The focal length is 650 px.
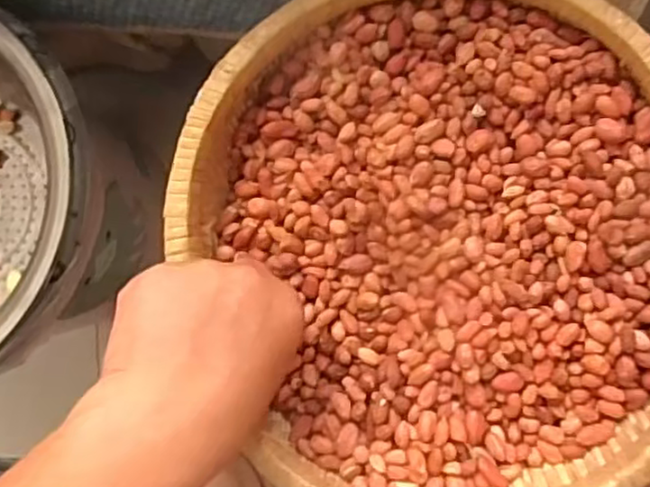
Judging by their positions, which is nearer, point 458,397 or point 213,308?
point 213,308

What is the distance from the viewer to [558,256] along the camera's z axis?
0.34 meters

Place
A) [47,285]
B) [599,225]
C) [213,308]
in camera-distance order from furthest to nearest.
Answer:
[47,285]
[599,225]
[213,308]

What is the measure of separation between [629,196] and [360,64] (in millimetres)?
164

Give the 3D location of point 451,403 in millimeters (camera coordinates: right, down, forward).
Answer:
(68, 85, 349)

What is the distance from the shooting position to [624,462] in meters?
0.30

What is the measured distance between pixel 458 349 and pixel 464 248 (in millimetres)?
53

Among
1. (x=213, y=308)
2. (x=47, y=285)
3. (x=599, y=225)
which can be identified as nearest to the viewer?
(x=213, y=308)

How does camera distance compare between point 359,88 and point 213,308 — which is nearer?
point 213,308

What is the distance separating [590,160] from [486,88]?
0.07 m

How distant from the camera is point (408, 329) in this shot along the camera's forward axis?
36.1 cm

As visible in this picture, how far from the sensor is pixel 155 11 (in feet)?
1.50

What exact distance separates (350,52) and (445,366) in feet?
0.59

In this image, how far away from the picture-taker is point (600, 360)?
0.33 metres

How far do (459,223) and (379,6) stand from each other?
132 millimetres

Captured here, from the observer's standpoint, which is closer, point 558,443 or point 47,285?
point 558,443

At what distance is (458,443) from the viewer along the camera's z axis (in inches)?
13.56

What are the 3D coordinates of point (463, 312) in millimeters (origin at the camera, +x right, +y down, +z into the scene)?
(75, 37, 347)

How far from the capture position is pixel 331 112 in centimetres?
36.9

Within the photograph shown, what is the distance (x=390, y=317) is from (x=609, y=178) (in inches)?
5.57

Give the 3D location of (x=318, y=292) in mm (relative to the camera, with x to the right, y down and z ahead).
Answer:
(-2, 27, 369)

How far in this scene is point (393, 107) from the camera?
36.1 cm

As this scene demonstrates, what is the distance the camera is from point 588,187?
1.115 ft
